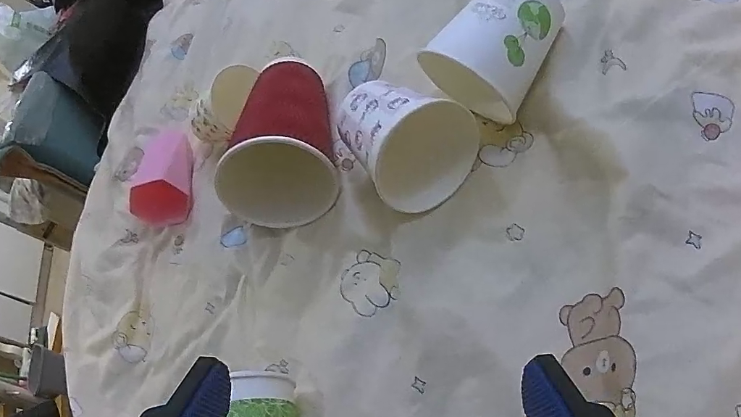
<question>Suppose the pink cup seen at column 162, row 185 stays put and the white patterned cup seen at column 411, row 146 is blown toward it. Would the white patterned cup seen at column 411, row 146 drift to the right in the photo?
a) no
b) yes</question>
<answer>a) no</answer>
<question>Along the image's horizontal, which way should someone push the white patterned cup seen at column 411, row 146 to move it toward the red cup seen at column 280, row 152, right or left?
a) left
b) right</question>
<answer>a) left</answer>
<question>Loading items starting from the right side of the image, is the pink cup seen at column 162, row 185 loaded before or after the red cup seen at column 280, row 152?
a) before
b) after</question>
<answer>b) after</answer>
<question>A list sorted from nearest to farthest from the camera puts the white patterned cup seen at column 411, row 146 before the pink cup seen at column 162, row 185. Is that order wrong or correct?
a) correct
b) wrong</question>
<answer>a) correct</answer>
